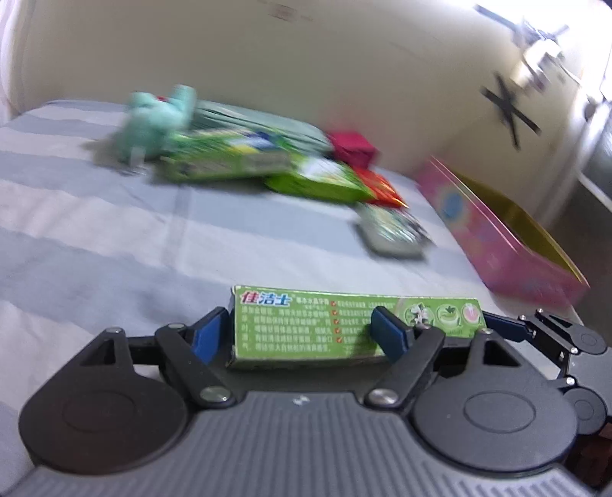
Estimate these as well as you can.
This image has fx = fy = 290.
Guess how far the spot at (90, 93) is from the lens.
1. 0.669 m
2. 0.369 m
2
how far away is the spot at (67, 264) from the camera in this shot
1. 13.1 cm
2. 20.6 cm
1
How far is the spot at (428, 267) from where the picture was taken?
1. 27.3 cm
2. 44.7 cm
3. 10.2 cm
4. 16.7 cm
1
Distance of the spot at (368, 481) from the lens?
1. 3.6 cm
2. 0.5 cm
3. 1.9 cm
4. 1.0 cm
1
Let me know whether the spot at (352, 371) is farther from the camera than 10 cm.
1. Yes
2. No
1
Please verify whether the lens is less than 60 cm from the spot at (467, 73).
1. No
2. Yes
2
